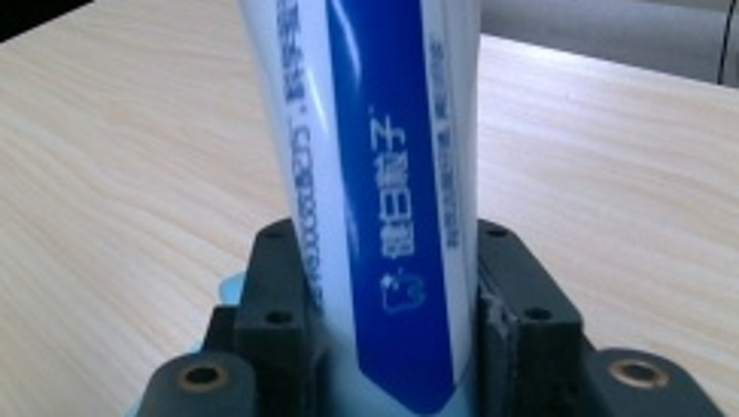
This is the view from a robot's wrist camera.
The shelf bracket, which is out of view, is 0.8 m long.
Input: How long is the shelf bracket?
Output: 0.8 m
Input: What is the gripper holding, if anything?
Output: A white and blue tube
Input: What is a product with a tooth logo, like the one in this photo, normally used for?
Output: Cleaning teeth
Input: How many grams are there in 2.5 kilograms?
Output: There are 2,500 grams in 2.5 kilograms.
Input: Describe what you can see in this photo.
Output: A white and blue tube with Chinese lettering and a small tooth logo stands between the black jaws of a gripper. Behind it is a light wood-grain surface, with something grey at the top right.
Input: I want to know how far the tube seen at (378, 126) is from the camera. No need to be exact. Spell it out.
Output: seventy-six millimetres
